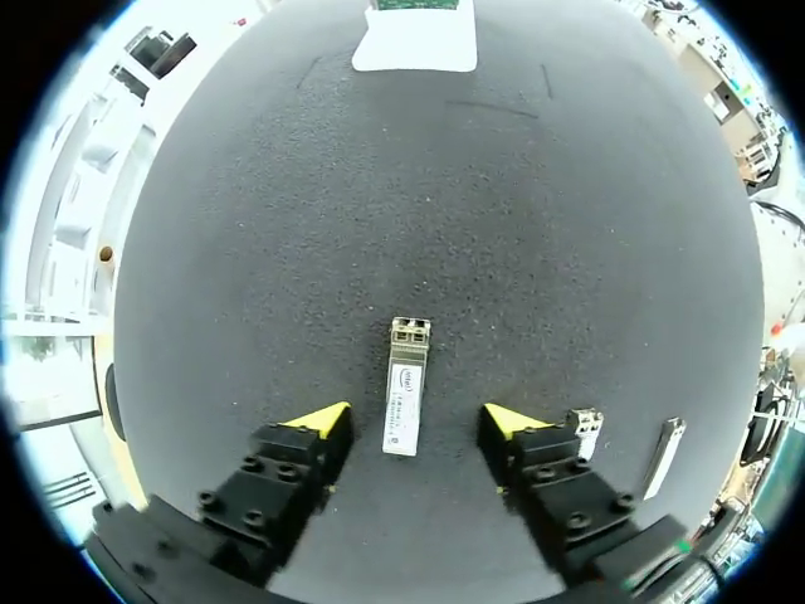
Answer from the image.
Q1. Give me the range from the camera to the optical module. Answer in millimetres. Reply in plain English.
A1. The range from the camera to the optical module is 99 millimeters.

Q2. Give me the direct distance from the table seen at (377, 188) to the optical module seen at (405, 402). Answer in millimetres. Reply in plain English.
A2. The Euclidean distance from the table to the optical module measures 94 millimeters.

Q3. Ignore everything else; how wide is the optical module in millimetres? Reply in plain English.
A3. For the optical module, the width is 14 millimeters.

